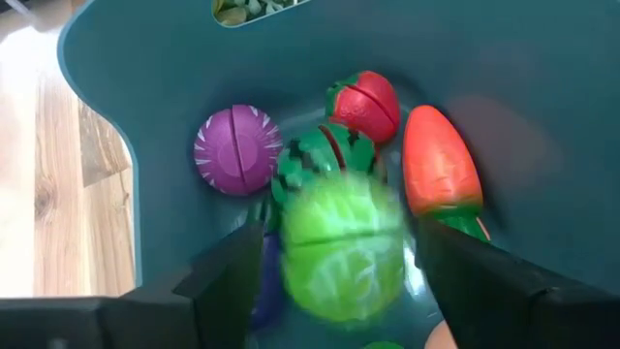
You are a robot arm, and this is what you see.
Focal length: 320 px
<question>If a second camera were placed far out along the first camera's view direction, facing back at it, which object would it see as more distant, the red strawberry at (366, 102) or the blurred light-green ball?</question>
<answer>the blurred light-green ball</answer>
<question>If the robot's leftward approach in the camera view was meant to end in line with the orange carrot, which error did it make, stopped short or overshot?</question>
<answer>overshot</answer>
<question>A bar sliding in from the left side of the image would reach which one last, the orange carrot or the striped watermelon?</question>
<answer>the orange carrot</answer>
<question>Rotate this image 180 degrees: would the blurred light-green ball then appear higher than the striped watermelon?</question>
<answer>yes</answer>
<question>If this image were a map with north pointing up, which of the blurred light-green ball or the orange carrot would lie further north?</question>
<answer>the orange carrot</answer>
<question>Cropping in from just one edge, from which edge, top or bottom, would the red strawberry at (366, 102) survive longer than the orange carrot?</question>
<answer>bottom</answer>
